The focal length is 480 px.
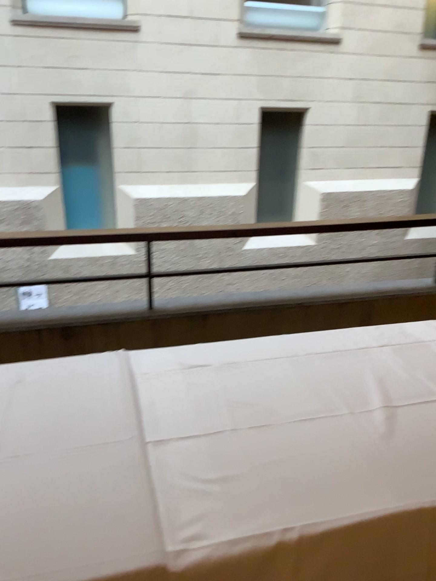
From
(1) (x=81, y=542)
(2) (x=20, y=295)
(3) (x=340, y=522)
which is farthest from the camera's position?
(2) (x=20, y=295)

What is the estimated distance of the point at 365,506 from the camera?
3.36 feet

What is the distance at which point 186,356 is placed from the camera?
1598 mm

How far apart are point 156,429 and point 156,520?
29 centimetres

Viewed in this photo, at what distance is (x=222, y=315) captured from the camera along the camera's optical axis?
2721 mm

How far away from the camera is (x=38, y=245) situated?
94.1 inches

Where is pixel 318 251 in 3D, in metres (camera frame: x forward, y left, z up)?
(2.81, -0.59, 0.19)

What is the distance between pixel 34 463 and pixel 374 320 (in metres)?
2.11

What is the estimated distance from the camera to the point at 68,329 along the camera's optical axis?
246cm

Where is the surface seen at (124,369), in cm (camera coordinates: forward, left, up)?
(151, 29, -27)

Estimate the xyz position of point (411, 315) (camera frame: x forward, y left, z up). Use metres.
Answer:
(2.75, -1.10, -0.18)

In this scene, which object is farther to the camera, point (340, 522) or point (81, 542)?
point (340, 522)

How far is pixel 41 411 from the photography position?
1.30 meters

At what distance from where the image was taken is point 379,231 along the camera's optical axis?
2.83 m

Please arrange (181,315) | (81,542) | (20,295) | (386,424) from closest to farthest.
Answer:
(81,542), (386,424), (20,295), (181,315)

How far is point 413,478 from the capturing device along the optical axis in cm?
110

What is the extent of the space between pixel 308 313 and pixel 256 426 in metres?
1.58

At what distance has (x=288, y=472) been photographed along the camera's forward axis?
111cm

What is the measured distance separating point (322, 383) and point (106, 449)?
0.66 meters

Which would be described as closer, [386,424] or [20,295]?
[386,424]

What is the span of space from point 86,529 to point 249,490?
13.8 inches

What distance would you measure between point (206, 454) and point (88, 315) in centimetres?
149

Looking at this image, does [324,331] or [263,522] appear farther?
[324,331]
